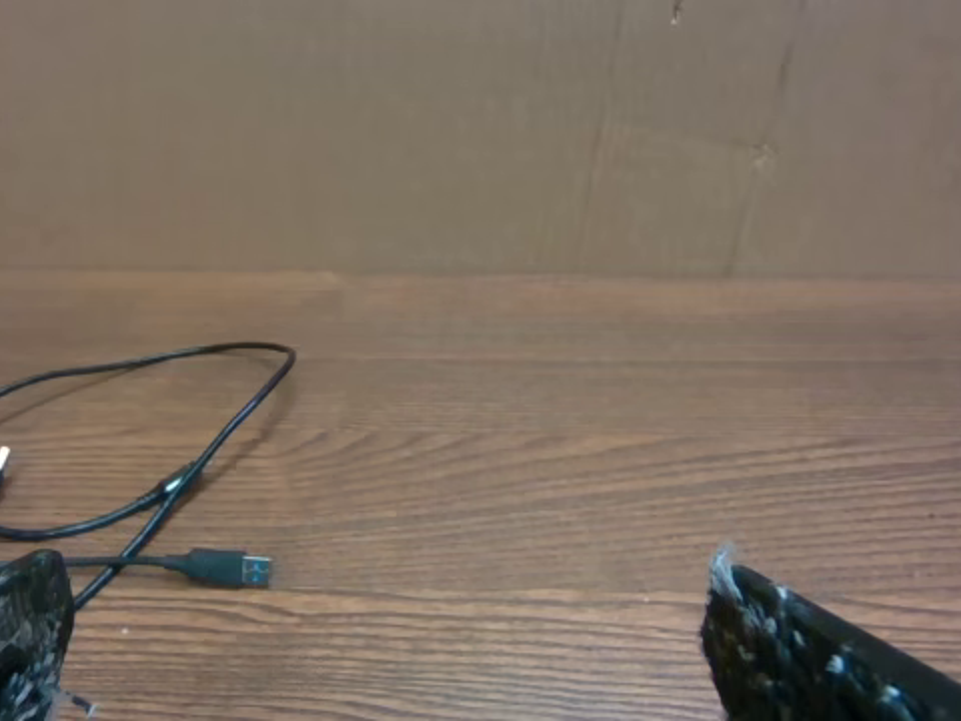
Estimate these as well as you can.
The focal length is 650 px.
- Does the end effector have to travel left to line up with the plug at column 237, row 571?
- Yes.
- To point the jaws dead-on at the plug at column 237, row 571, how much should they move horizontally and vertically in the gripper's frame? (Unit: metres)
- Left: 0.074 m / down: 0.147 m.
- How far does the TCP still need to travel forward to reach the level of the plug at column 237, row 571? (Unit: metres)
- 0.156 m.
